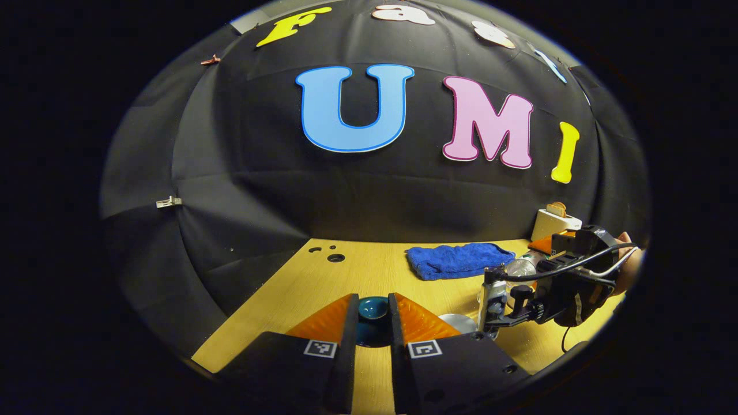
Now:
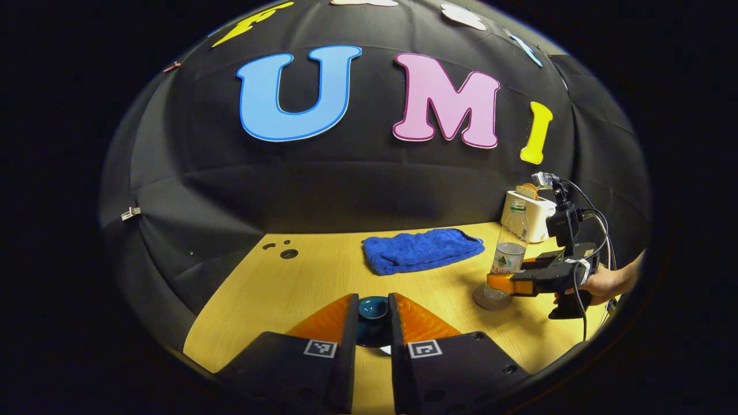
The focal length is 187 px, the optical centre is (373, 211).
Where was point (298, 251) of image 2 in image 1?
[345, 255]
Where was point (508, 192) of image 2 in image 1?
[539, 211]
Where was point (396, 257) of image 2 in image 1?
[440, 264]
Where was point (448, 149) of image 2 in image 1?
[489, 169]
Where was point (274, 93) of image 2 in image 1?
[335, 105]
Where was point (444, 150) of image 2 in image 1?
[485, 169]
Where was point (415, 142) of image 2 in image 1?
[461, 162]
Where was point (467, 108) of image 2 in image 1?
[505, 131]
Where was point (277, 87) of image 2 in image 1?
[339, 99]
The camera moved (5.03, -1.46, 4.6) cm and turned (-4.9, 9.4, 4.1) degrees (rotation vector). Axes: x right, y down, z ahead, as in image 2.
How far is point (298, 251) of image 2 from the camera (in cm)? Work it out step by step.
In image 1: (345, 255)
Lens distortion: too large to triangulate
Depth ≈ 50.6 cm
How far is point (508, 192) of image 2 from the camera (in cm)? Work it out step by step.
In image 1: (539, 211)
Lens distortion: too large to triangulate
Depth ≈ 56.9 cm
